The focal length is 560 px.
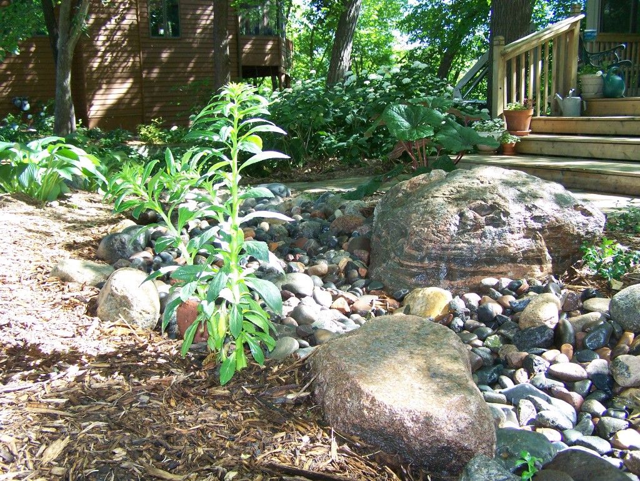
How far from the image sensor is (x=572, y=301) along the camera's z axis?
10.5ft

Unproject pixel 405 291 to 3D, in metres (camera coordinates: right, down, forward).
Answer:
(0.56, 0.33, 3.62)

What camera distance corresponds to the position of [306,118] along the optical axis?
7887mm

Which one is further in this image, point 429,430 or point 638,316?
point 638,316

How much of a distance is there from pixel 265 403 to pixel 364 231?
2.61 m

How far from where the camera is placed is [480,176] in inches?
150

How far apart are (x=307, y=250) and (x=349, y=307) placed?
1130 millimetres

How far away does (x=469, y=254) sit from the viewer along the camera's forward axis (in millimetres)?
3506

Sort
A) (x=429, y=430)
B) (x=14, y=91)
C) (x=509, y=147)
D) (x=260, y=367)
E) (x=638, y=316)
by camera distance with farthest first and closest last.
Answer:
(x=14, y=91)
(x=509, y=147)
(x=638, y=316)
(x=260, y=367)
(x=429, y=430)

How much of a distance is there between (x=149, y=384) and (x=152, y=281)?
967mm

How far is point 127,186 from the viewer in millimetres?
2543

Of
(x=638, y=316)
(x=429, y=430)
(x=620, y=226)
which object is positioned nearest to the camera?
(x=429, y=430)

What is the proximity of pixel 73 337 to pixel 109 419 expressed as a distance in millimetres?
807

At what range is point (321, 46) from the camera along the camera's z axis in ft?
96.7

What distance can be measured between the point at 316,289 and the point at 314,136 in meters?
4.86

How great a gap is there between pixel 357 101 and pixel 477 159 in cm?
271

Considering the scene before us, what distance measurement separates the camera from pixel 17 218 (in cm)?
446

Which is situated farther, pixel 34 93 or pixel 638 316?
pixel 34 93

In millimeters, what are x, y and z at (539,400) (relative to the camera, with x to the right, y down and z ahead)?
(992, 722, 2518)

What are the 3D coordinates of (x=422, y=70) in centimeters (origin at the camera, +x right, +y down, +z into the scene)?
(161, -267, 877)

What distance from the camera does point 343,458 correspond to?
6.24 ft

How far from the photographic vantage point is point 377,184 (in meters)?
4.91
